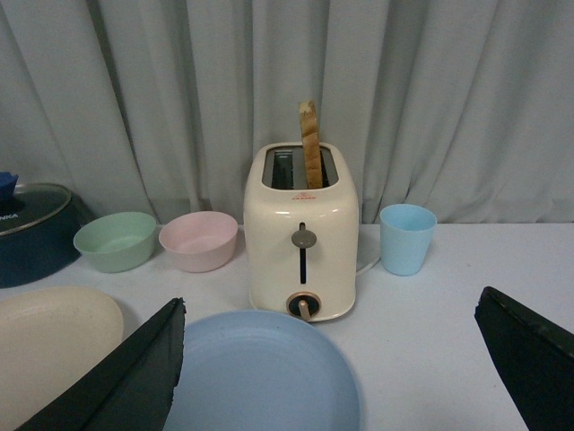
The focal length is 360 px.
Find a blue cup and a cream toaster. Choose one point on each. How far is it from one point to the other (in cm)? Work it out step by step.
Blue cup: pixel (404, 242), depth ≈ 47.7 cm
Cream toaster: pixel (301, 229), depth ≈ 35.3 cm
Difference across the image ≈ 14.3 cm
Depth difference = 47.7 - 35.3 = 12.4 cm
Distance = √(difference across the image² + depth difference²) = √(14.3² + 12.4²) = 18.9 cm
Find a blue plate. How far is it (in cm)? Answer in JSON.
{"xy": [260, 370], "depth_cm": 37.3}
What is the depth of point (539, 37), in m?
0.450
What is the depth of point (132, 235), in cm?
59.6
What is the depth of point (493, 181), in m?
0.567
